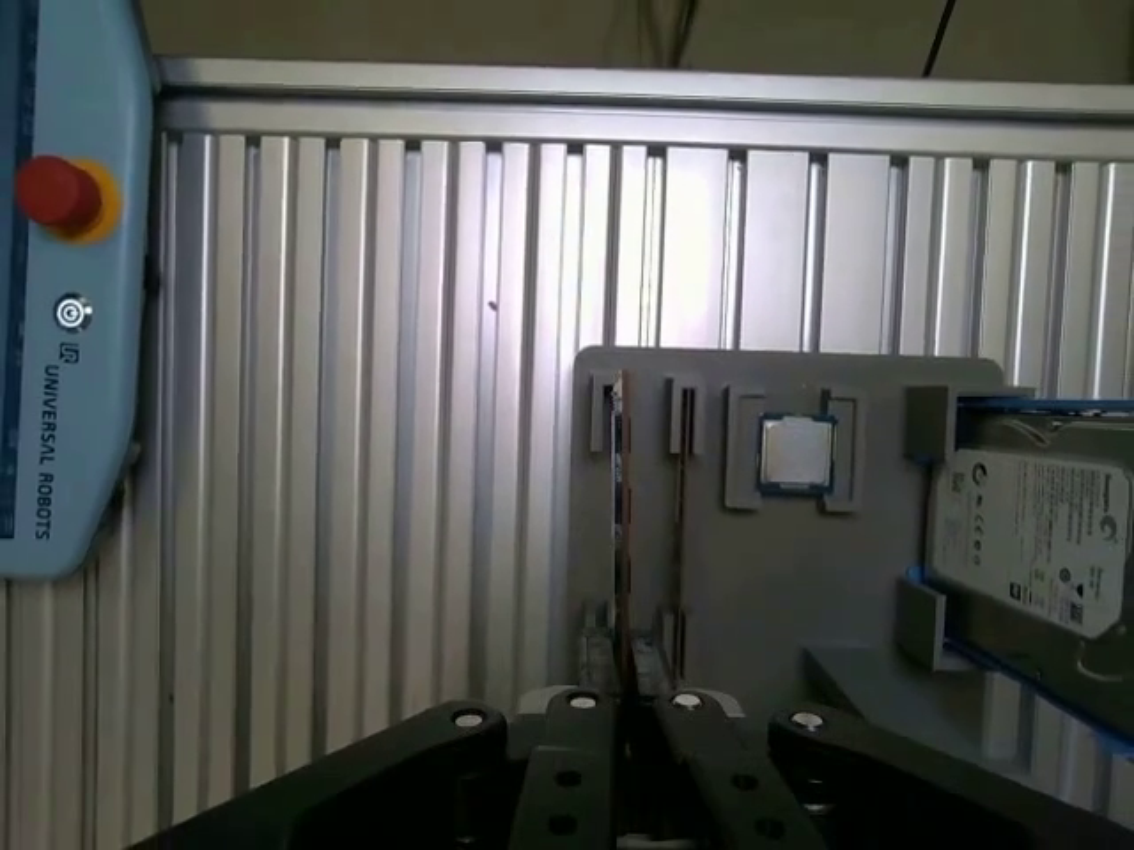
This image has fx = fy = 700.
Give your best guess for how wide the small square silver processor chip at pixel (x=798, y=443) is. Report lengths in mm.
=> 35
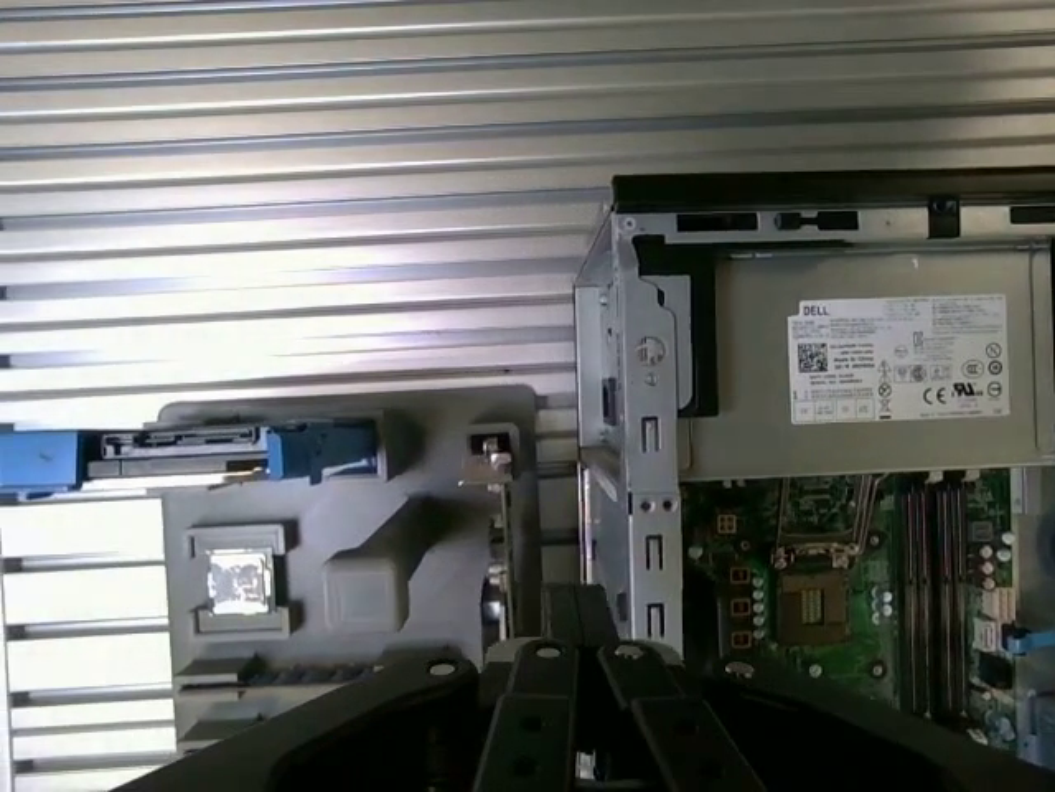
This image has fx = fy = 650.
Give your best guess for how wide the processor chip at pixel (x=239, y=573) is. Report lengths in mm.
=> 36
